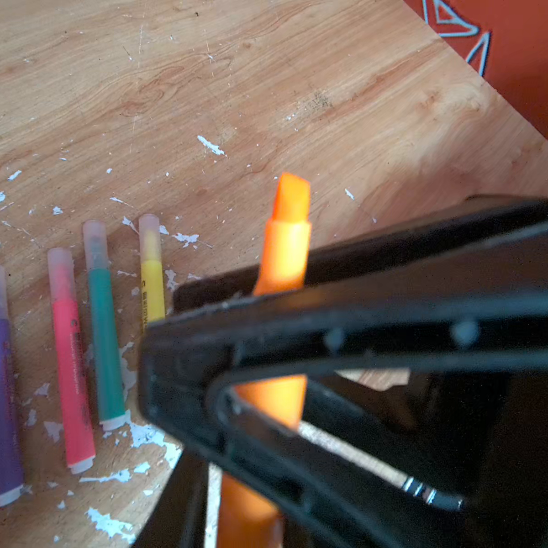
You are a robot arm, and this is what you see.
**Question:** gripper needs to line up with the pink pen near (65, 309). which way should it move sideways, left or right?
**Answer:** Left

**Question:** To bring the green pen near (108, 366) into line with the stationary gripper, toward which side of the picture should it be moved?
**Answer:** Right

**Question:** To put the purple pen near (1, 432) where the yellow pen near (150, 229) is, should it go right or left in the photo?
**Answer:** Right

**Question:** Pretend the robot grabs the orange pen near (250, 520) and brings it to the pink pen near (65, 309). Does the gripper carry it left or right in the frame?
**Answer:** Left

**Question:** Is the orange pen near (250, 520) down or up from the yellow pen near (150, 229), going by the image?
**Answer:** Down

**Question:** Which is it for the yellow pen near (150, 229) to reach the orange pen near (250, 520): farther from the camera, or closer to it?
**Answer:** Closer

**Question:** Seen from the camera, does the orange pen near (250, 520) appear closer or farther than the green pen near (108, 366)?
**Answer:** Closer

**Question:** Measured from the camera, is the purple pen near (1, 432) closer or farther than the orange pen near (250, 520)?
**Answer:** Farther

